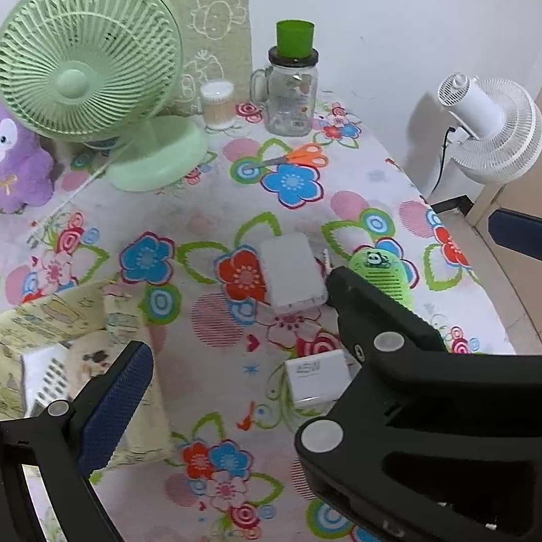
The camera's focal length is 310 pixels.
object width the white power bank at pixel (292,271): 5.8 cm
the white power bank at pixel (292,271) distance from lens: 31.8 cm
